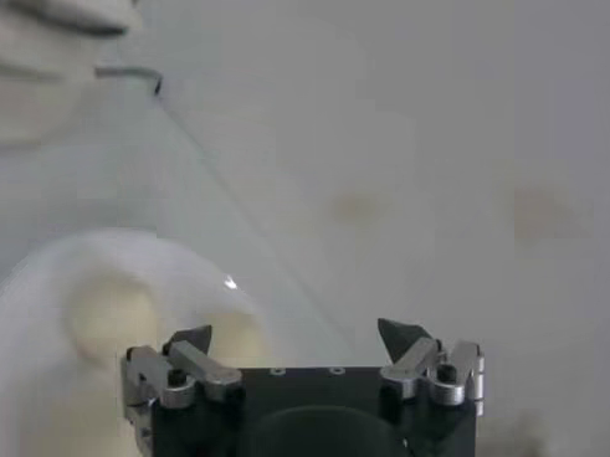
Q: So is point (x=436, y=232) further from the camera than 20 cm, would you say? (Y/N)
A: Y
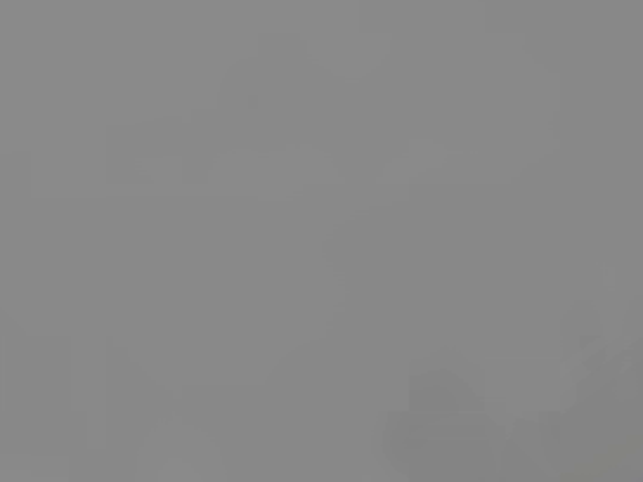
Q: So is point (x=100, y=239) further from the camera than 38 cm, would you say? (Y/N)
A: Y
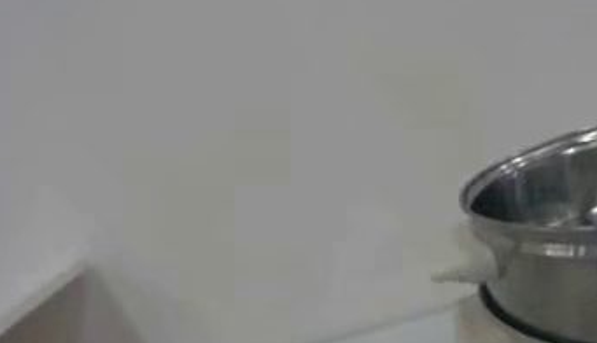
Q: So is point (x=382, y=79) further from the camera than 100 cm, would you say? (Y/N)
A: N
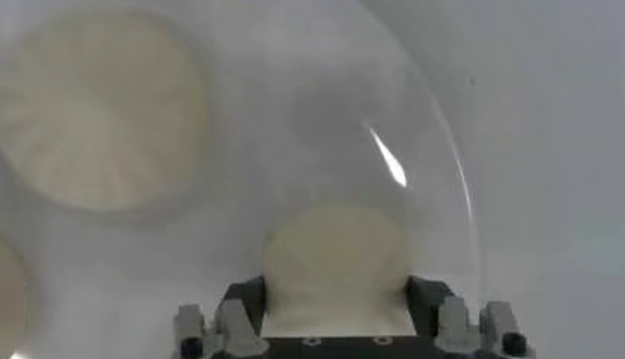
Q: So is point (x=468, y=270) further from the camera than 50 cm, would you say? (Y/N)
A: N
